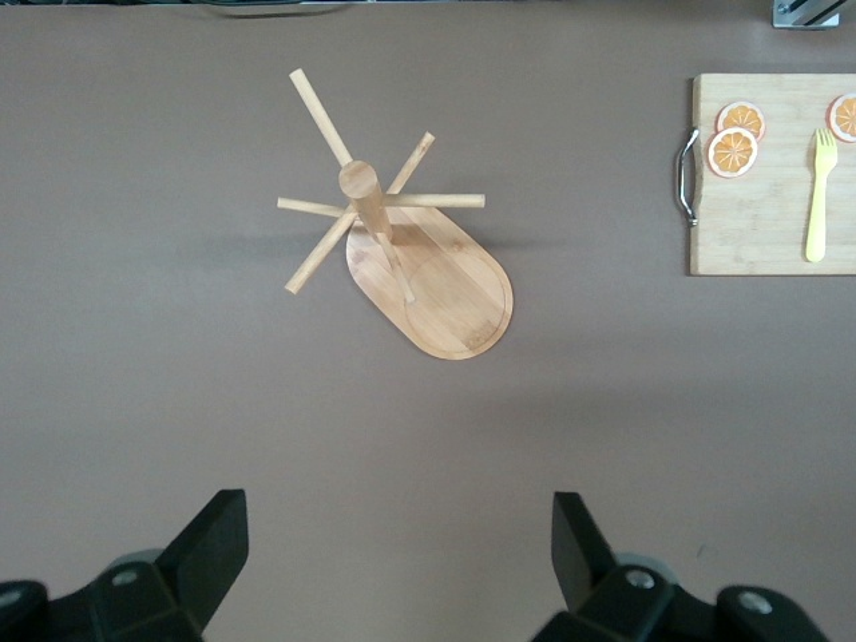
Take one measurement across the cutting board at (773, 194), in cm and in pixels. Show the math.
Real size ≈ 23.7 cm
Edges: (773, 74), (773, 274)
Size in the image = 274 − 74 = 200 px
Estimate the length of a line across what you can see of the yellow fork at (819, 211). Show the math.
Real size ≈ 15.7 cm
Edges: (815, 261), (828, 130)
Size in the image = √((828 − 815)² + (261 − 130)²) = 132 px
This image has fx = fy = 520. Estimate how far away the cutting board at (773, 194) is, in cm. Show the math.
Depth = focal length × real size / size in the image = 520 × 23.7 / 200 = 61.6 cm
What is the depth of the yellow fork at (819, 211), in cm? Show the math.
Depth = focal length × real size / size in the image = 520 × 15.7 / 132 = 61.8 cm
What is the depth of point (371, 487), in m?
0.631
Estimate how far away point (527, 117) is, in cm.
61.4
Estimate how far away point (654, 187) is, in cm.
62.6
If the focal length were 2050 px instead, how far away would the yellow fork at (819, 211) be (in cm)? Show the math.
Depth = focal length × real size / size in the image = 2050 × 15.7 / 132 = 243.8 cm
